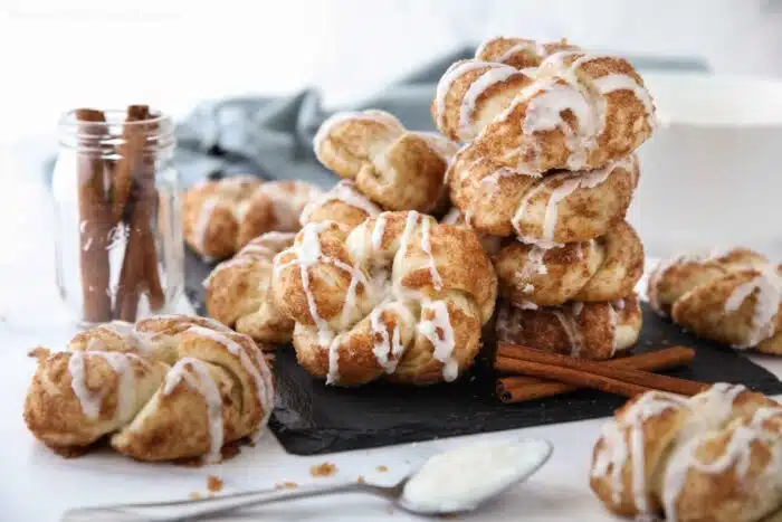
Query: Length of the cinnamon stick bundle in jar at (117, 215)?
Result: 9.5 centimetres
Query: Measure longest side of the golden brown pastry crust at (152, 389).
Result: 9.3 centimetres
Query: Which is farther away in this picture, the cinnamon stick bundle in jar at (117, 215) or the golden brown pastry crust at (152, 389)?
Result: the cinnamon stick bundle in jar
